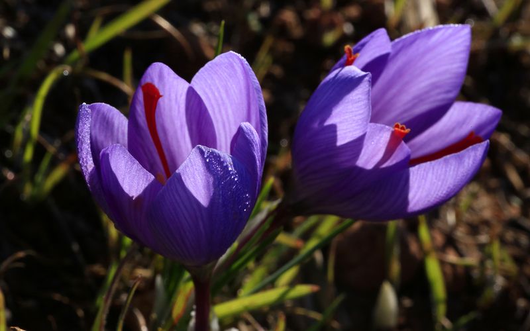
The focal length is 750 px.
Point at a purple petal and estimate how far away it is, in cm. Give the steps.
Location: (416, 187)
Edge pixels: (332, 212), (485, 158)
Size in pixels = sqrt((485 - 332)^2 + (212 - 158)^2) = 162 px
Physical size: about 3.5 cm
Depth = focal length * physical size / size in pixels = 750 * 3.5 / 162 = 16.2 cm
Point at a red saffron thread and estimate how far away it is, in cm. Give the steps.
Location: (152, 121)
Edge pixels: (146, 83), (167, 178)
Size in pixels = sqrt((167 - 146)^2 + (178 - 83)^2) = 97 px
Physical size: about 2.1 cm
Depth = focal length * physical size / size in pixels = 750 * 2.1 / 97 = 16.2 cm
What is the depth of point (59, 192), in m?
0.24
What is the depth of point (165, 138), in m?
0.17
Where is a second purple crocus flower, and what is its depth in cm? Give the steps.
Location: (390, 128)
Edge pixels: (295, 212), (470, 43)
Size in pixels = sqrt((470 - 295)^2 + (212 - 43)^2) = 243 px
Physical size: about 5.5 cm
Depth = focal length * physical size / size in pixels = 750 * 5.5 / 243 = 17.0 cm
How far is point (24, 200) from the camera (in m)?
0.23
